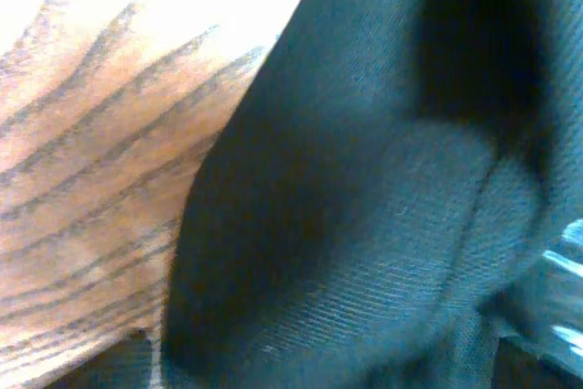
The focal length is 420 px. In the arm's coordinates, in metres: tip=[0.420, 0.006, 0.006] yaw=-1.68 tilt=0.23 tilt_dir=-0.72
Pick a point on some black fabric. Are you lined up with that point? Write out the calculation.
Black fabric: pixel (469, 101)
Spot straight below the gripper: (313, 318)
Offset right in the image ≈ 0.039 m
Offset up in the image ≈ 0.056 m
Image right, in the arm's axes = (cos(yaw), sin(yaw)) = (cos(-1.68), sin(-1.68)) = (-0.109, -0.994)
Image up, in the arm's axes = (-sin(yaw), cos(yaw)) = (0.994, -0.109)
Move = offset right * image right + offset up * image up = 0.039 * (-0.109, -0.994) + 0.056 * (0.994, -0.109) = (0.051, -0.045) m
New position = tip + move = (0.420, 0.006) + (0.051, -0.045) = (0.471, -0.039) m
Length of the move = sqrt(0.051^2 + (-0.045)^2) = 0.068 m
Lined up (within 0.02 m)? 0.068 >= 0.02, so no
